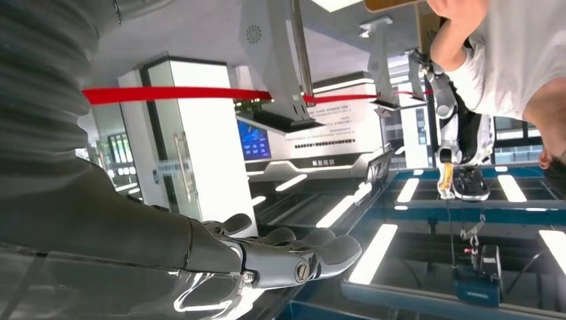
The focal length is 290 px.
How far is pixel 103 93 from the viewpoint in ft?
2.774
